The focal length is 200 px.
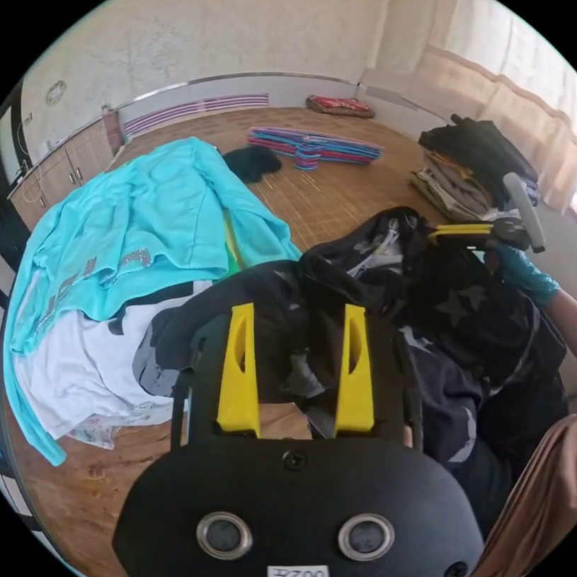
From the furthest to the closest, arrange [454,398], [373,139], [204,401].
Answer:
[373,139] → [454,398] → [204,401]

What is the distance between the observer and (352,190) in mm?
520

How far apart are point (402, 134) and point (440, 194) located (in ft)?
4.870

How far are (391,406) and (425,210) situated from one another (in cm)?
66.6

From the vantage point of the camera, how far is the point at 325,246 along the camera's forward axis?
0.976 feet

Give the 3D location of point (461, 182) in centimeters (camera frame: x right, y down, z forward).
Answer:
(51.8, -34.0, 42.0)

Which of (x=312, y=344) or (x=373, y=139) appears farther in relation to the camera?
(x=373, y=139)

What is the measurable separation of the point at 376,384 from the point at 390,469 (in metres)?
0.034

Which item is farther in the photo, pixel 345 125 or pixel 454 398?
pixel 345 125

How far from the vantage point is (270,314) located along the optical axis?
0.648 ft

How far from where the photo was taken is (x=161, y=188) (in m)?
0.350

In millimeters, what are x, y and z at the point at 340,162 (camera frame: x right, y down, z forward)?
(189, -479, 659)

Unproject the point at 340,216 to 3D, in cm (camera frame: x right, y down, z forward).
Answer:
(11.6, -16.6, 43.3)

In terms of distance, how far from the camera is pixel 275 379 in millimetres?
174

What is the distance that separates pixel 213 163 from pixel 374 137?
3.962 feet

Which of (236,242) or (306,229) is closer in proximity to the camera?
(236,242)

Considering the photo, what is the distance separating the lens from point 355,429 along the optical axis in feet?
0.178

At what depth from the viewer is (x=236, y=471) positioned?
4.0 centimetres

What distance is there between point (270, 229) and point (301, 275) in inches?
6.33

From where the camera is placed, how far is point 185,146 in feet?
1.354

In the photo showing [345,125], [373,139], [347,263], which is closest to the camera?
[347,263]

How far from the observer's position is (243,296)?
7.95 inches

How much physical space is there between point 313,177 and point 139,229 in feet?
1.597
